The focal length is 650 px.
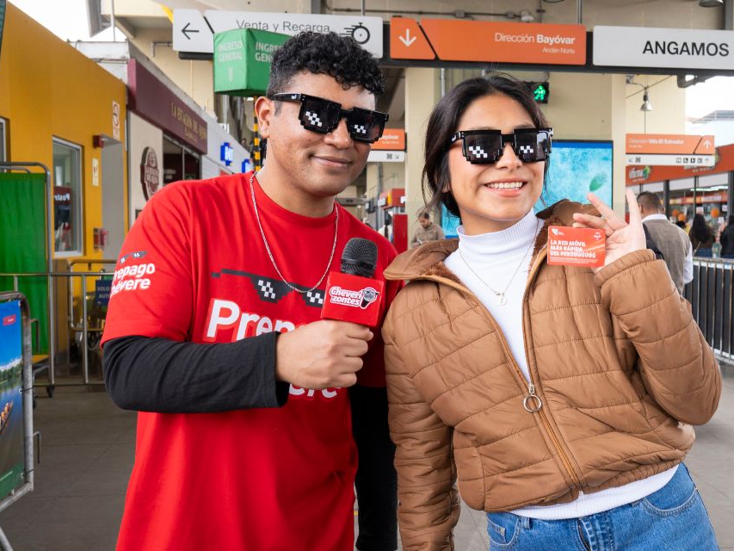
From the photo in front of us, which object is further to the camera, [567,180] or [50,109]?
[567,180]

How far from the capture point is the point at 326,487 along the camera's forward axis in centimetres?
161

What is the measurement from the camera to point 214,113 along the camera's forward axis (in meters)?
21.9

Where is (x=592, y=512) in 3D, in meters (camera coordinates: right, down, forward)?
(0.50, 0.52, 1.45)

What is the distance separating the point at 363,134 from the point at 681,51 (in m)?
7.37

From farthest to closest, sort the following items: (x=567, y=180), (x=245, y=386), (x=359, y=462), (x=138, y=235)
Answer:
(x=567, y=180) > (x=359, y=462) > (x=138, y=235) > (x=245, y=386)

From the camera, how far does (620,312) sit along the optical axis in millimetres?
1344

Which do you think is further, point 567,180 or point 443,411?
point 567,180

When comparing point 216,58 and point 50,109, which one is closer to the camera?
point 216,58

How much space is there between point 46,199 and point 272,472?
6.24m

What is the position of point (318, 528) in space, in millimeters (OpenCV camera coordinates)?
(-117, 615, 1585)

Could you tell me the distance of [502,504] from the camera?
148cm

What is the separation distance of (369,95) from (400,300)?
0.52m

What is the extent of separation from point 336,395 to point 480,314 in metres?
0.41

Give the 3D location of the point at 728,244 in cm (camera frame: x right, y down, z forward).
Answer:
(887, -75, 1608)

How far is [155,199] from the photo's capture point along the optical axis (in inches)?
60.7

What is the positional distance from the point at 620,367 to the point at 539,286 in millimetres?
249

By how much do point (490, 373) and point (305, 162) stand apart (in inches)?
26.3

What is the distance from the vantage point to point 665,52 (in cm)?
755

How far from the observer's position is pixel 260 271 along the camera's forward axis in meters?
1.52

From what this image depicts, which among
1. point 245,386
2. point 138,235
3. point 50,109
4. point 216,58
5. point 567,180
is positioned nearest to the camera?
point 245,386

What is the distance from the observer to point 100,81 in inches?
369

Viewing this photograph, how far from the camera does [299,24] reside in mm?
7446
